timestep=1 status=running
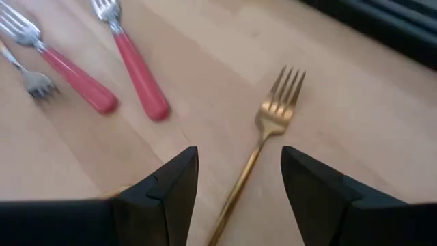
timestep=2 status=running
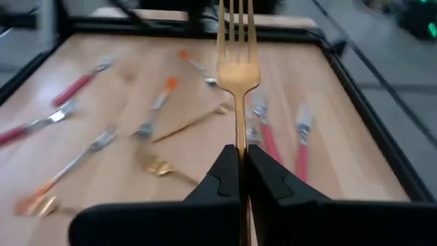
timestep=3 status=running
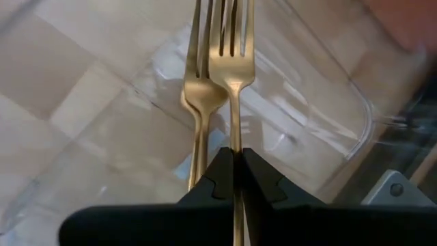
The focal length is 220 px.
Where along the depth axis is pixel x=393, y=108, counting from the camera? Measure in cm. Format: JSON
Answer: {"value_cm": 16.2}
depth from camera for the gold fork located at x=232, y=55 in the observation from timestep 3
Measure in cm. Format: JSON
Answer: {"value_cm": 11.0}
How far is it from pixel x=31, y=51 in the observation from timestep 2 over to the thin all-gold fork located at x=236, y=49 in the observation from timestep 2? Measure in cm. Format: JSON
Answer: {"value_cm": 68.4}
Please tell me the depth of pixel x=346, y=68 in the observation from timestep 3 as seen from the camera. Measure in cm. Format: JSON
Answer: {"value_cm": 15.3}
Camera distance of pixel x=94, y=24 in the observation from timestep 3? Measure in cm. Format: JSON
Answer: {"value_cm": 12.7}
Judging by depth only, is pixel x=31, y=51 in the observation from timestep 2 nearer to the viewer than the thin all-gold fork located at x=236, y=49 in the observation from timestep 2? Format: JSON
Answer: {"value": false}
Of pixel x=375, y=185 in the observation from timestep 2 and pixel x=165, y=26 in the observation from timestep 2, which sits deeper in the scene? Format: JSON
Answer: {"value": "pixel x=165, y=26 in the observation from timestep 2"}
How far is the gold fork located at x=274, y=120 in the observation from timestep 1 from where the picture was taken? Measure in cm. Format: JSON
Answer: {"value_cm": 16.9}
